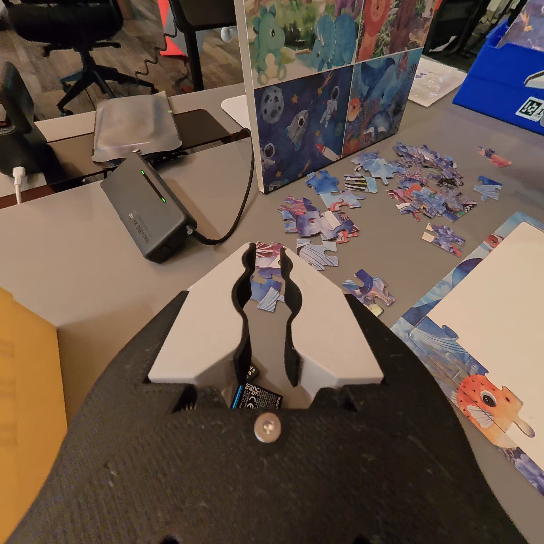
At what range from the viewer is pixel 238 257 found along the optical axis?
11.8 centimetres

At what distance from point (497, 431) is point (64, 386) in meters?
0.337

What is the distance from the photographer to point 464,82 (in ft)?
1.521

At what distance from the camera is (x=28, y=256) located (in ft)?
0.746

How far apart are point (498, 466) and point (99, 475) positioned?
0.845ft

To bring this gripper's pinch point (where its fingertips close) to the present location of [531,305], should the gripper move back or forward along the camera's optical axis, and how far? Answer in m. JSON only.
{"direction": "forward", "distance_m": 0.089}

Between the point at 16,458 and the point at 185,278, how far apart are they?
0.493 ft

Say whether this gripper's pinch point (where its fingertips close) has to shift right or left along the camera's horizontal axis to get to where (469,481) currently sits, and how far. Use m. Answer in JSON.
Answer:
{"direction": "right", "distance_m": 0.040}

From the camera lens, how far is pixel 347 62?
10.51 inches

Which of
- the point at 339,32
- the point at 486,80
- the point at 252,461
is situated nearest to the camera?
the point at 252,461

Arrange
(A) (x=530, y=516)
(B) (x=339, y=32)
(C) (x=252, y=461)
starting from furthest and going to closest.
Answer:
(B) (x=339, y=32) > (A) (x=530, y=516) > (C) (x=252, y=461)

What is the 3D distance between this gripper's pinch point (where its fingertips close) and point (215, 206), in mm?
163

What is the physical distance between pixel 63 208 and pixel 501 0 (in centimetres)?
556.2

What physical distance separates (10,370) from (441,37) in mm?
2796

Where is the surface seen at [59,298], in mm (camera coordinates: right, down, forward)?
(-193, 24, 208)

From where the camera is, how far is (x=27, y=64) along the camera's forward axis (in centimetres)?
187.7

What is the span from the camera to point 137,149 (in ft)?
0.956

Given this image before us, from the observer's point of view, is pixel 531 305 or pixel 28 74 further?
pixel 28 74

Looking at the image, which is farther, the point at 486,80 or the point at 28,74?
the point at 28,74

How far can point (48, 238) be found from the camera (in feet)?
0.786

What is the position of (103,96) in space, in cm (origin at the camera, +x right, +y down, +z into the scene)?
(-123.0, -128.2, 166.4)

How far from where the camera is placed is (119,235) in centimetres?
25.0

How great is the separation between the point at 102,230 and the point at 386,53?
1.354 ft

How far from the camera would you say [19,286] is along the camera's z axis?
0.211 meters

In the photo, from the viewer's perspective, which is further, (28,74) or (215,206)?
(28,74)

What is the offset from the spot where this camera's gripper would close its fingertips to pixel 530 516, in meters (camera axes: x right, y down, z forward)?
(0.175, 0.180, 0.002)

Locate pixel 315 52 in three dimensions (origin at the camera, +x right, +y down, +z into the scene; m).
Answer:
(0.045, -0.228, 0.237)
